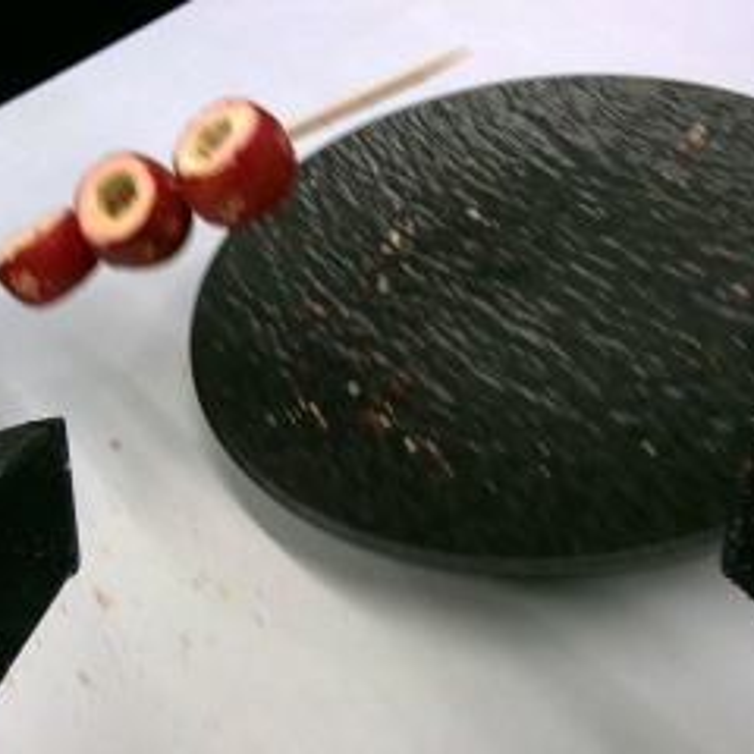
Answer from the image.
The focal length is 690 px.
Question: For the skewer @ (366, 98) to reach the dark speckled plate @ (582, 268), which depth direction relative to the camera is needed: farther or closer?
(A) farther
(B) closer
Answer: (B)

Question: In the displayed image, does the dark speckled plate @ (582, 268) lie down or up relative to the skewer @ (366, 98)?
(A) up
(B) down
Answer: (B)

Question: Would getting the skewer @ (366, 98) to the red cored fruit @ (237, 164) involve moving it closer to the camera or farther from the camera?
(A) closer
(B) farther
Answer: (A)

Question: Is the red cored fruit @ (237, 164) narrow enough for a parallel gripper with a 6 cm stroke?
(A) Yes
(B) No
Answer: (A)

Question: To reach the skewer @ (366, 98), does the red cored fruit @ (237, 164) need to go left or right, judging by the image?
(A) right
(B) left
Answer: (A)

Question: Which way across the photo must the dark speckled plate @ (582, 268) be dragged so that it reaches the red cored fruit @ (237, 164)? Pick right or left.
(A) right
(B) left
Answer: (B)

